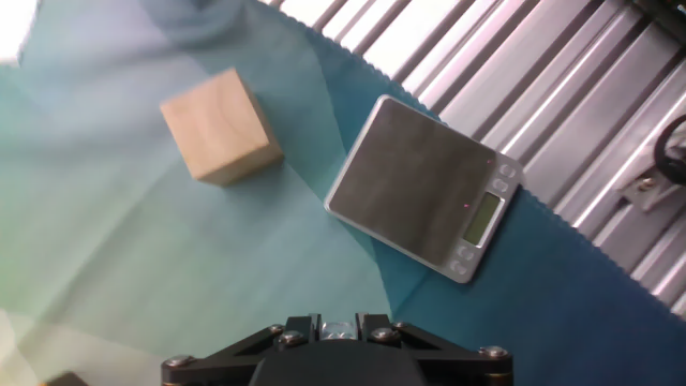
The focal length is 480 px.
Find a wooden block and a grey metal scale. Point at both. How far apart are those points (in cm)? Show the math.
Wooden block: pixel (220, 127), depth ≈ 34.0 cm
Grey metal scale: pixel (426, 188), depth ≈ 37.4 cm
Offset across the image ≈ 15.6 cm
Depth offset = 37.4 - 34.0 = 3.4 cm
Straight-line distance = sqrt(offset across the image^2 + depth offset^2) = sqrt(15.6^2 + 3.4^2) = 16.0 cm
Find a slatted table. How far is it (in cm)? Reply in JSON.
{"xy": [557, 87], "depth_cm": 39.4}
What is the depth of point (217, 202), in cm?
39.3
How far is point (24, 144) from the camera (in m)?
0.403
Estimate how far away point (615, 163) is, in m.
0.388
